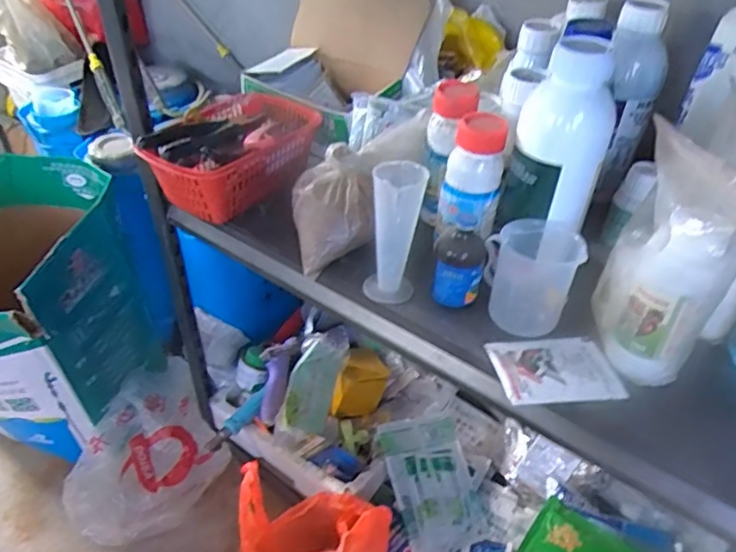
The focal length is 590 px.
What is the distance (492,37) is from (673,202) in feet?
1.435

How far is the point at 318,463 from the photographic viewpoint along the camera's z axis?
3.165ft

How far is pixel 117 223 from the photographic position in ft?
3.249

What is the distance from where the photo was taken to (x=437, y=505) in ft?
3.130

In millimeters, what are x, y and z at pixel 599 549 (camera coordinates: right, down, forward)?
(328, 389, 858)

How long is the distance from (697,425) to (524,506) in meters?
0.542

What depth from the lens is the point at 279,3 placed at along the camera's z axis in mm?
1140

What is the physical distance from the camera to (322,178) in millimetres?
667

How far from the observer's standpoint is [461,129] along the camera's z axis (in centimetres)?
58.5

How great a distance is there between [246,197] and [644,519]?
0.778 metres

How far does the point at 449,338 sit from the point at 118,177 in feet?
2.328

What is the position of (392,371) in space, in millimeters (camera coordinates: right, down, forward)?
(42, 165, 1037)

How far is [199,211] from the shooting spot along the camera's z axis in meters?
0.714

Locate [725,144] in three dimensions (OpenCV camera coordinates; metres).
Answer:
(0.340, -0.126, 0.580)

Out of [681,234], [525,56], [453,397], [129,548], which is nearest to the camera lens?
[681,234]

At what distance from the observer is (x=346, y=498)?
3.010ft

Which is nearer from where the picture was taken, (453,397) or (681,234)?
(681,234)

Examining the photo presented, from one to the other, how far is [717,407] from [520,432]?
507mm

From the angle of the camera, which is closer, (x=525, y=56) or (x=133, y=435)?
(x=525, y=56)

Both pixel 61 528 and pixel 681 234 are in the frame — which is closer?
pixel 681 234

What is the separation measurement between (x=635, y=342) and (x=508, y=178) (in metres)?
0.203

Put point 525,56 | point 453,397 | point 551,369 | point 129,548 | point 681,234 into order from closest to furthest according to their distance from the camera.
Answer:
point 681,234
point 551,369
point 525,56
point 129,548
point 453,397

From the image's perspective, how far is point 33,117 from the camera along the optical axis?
115.0cm
